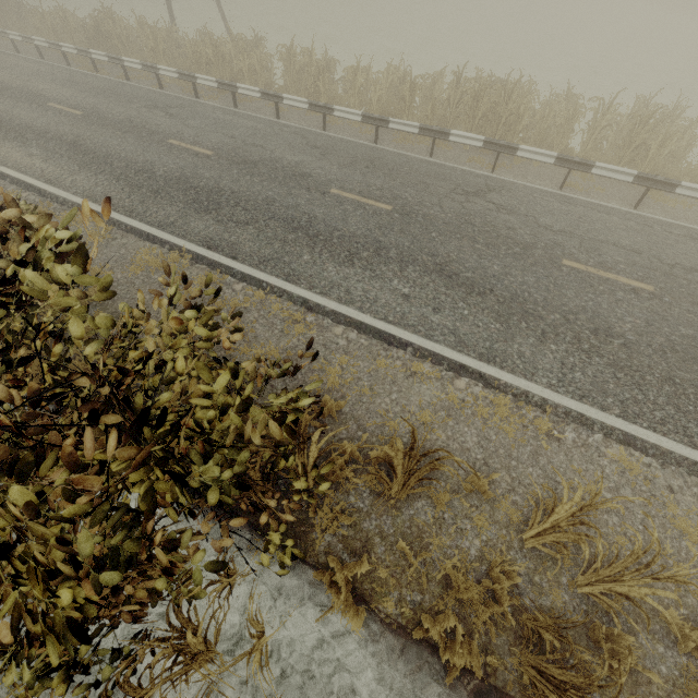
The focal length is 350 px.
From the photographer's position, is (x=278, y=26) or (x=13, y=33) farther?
(x=278, y=26)

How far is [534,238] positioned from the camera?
814cm

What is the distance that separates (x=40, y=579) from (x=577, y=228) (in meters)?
10.6

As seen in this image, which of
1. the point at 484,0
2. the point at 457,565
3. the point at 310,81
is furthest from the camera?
the point at 484,0

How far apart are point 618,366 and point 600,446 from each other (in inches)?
62.1

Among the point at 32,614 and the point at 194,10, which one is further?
the point at 194,10

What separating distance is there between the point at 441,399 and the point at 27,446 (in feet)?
16.0

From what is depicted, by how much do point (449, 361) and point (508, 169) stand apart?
28.0 ft

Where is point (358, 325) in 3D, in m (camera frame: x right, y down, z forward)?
(0.17, -0.43, 6.45)

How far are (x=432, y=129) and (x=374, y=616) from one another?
11.9 m

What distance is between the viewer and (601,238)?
8.27 meters

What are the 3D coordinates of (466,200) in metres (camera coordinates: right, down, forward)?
(3.09, -3.92, 9.20)

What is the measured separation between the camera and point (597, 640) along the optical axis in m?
3.68

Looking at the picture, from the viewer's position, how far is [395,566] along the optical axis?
13.7ft

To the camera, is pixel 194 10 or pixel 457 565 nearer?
pixel 457 565

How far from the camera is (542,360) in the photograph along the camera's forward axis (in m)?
5.94

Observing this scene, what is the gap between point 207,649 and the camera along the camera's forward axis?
3.56m

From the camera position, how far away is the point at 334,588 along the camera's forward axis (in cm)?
407

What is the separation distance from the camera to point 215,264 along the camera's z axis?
741cm

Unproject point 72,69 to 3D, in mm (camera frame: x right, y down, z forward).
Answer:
(-12396, -12543, 15648)

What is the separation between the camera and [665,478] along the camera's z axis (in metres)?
4.91

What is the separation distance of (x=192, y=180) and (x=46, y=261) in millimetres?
8464

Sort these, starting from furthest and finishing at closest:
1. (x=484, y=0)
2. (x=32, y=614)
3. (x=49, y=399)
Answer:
(x=484, y=0) > (x=49, y=399) > (x=32, y=614)
